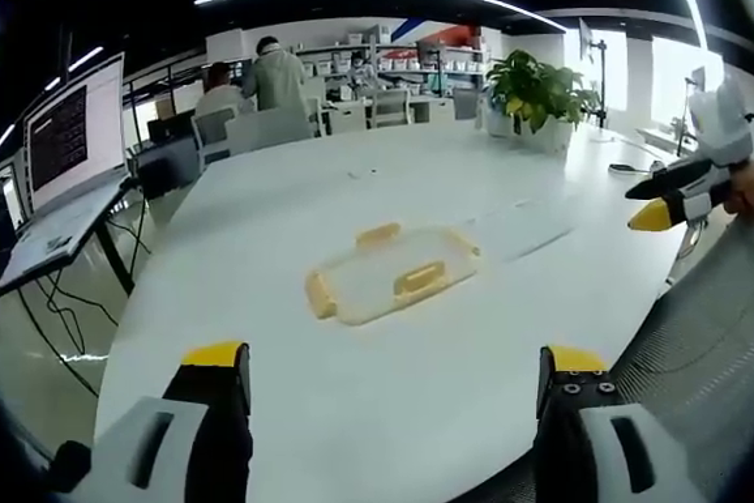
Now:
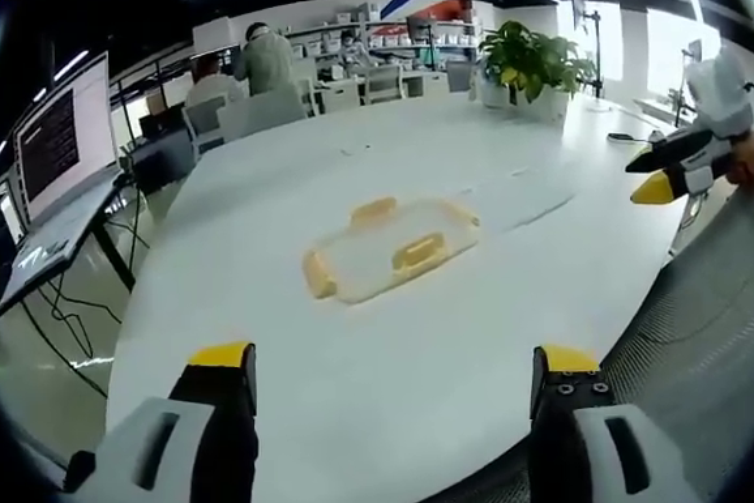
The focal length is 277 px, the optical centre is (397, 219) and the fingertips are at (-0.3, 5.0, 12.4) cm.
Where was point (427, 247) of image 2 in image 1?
[427, 275]
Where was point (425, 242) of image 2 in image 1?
[427, 270]
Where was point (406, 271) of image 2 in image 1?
[406, 296]
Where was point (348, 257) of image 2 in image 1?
[351, 280]
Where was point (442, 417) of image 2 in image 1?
[443, 435]
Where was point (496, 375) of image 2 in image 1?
[496, 397]
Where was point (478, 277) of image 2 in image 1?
[477, 305]
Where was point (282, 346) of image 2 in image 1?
[282, 361]
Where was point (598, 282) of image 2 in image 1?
[595, 312]
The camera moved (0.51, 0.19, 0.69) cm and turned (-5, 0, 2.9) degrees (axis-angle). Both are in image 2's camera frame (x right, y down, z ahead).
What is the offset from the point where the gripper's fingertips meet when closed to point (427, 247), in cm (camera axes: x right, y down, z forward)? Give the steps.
Match in image 1: (427, 275)
Lens distortion: small
With the camera's turn undone = (427, 275) rotated by (5, 0, -2.9) degrees = (429, 249)
Shift in x = 429 − 427 = 2 px, too small to triangulate
Estimated depth ≈ 26.9 cm
Right of the camera = (x − centre x) × depth / focal length = (427 − 397) × 26.9 / 277 = 2.9 cm
Down from the camera = (y − centre y) × depth / focal length = (247 − 219) × 26.9 / 277 = 2.7 cm
From the fingertips = (right, down, depth) − fingertips = (2.9, 2.7, 26.9) − (-0.3, 5.0, 12.4) = (3.2, -2.3, 14.5) cm
Would the fingertips close on that exact spot? no
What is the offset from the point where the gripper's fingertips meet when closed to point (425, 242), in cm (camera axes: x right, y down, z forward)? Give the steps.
Match in image 1: (427, 270)
Lens distortion: small
With the camera's turn undone = (427, 270) rotated by (5, 0, -2.9) degrees = (429, 244)
Shift in x = 429 − 425 = 4 px, too small to triangulate
Estimated depth ≈ 26.8 cm
Right of the camera = (x − centre x) × depth / focal length = (425 − 397) × 26.8 / 277 = 2.7 cm
Down from the camera = (y − centre y) × depth / focal length = (242 − 219) × 26.8 / 277 = 2.2 cm
From the fingertips = (right, down, depth) − fingertips = (2.7, 2.2, 26.8) − (-0.3, 5.0, 12.4) = (3.0, -2.8, 14.4) cm
Would the fingertips close on that exact spot? no
